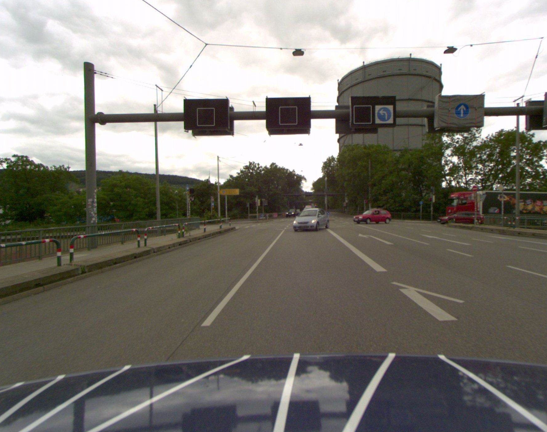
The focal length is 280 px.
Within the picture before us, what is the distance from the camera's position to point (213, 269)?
8.44 metres

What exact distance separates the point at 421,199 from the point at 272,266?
38.2 m

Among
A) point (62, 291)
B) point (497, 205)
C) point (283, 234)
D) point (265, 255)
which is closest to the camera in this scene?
point (62, 291)

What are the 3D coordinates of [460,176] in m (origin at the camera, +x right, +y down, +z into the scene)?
(26.22, -5.46, 36.95)

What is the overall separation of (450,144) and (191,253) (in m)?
42.5

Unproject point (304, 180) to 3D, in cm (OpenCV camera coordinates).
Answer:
(911, -990, 7725)

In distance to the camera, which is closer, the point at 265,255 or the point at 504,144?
the point at 265,255

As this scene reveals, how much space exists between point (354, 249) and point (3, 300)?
10.4 metres

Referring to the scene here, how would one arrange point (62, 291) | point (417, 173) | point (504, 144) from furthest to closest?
1. point (417, 173)
2. point (504, 144)
3. point (62, 291)

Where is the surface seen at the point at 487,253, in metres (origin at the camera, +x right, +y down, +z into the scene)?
(8.16, 1.43, 10.01)

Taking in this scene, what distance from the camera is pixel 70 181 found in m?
53.2

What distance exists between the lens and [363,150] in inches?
2279

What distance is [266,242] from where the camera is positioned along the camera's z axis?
1461 cm

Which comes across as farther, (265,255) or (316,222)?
(316,222)

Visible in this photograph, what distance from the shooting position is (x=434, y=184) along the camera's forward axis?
39.1 meters

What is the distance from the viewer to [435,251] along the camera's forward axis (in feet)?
35.6

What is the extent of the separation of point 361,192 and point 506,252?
176 ft

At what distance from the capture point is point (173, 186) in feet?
151

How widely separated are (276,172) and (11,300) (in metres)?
64.0

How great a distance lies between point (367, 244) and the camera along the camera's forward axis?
13128 mm

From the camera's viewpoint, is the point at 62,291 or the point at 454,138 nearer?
the point at 62,291

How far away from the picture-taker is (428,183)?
4165 centimetres

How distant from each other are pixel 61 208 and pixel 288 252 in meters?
44.3
